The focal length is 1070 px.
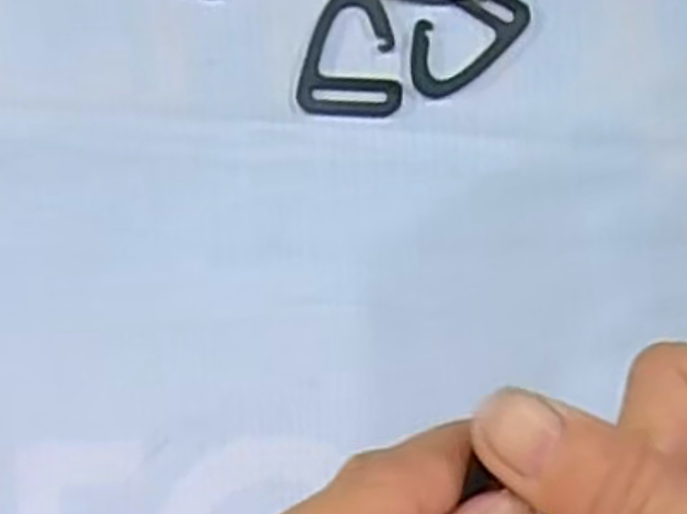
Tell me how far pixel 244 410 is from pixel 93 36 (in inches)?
5.61

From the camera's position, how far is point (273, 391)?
0.382 m

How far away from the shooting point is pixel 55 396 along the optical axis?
1.263 ft

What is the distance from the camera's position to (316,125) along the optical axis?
0.385 meters

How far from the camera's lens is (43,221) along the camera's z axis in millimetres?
385

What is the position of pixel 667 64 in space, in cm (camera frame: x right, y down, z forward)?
(11.3, -6.6, 39.1)

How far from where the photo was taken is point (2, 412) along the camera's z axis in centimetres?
38.3

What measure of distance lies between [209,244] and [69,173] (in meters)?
0.056

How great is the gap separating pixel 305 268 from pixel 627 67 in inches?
5.22

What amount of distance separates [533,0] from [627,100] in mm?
48

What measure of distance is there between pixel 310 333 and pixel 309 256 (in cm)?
2.8

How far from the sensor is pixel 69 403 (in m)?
0.384

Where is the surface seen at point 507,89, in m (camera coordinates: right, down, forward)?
(0.057, -0.058, 0.389)

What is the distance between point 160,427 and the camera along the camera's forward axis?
38.3cm

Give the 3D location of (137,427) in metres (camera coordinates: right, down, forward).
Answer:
(-0.075, 0.062, 0.383)

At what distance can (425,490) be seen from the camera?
0.596 feet

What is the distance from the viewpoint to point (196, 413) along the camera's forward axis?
38.3 cm

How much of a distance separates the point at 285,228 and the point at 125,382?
81mm
